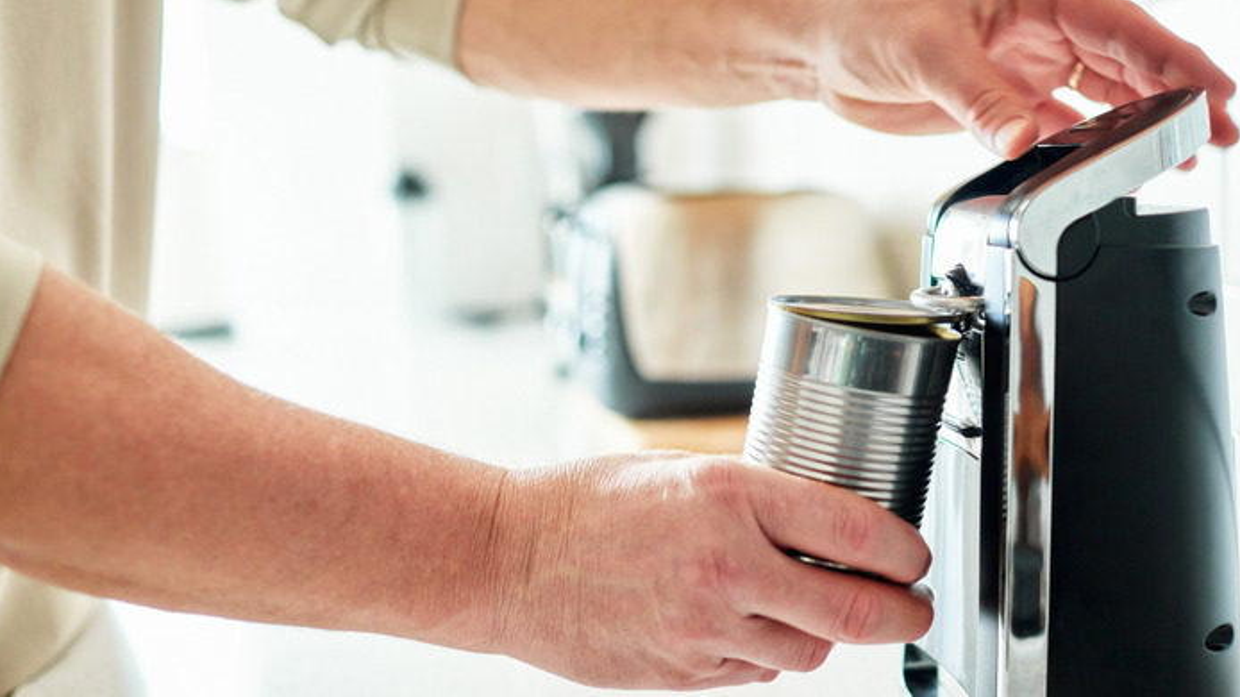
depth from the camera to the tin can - 537 mm
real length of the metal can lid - 73 mm
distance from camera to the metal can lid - 554 mm
